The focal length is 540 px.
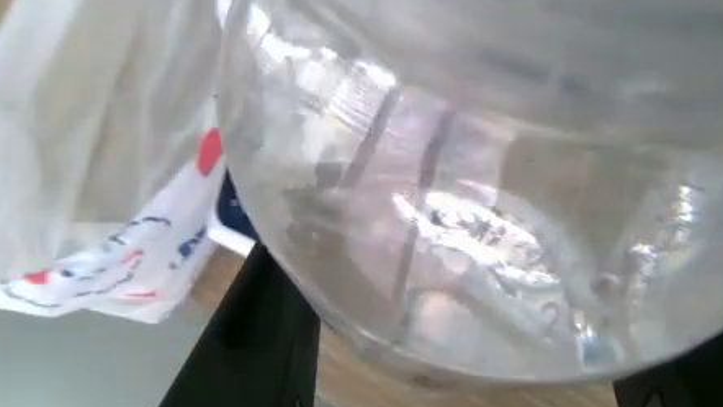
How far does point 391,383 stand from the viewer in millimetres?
303

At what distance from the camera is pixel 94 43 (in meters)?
0.281

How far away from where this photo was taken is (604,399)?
0.840 feet

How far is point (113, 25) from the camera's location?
285 millimetres

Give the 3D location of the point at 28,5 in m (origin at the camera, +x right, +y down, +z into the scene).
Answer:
(-0.161, -0.096, 0.271)

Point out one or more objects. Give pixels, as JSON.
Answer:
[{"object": "bottle", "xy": [537, 164]}]

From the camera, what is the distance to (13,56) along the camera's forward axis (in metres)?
0.268

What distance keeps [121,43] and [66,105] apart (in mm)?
43

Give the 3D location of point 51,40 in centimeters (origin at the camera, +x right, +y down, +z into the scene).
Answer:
(-15.0, -7.9, 27.0)

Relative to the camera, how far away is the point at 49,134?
27.0 centimetres

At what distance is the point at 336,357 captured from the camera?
0.319 meters

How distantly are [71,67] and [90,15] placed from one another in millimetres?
28

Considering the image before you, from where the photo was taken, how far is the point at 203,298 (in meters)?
0.357
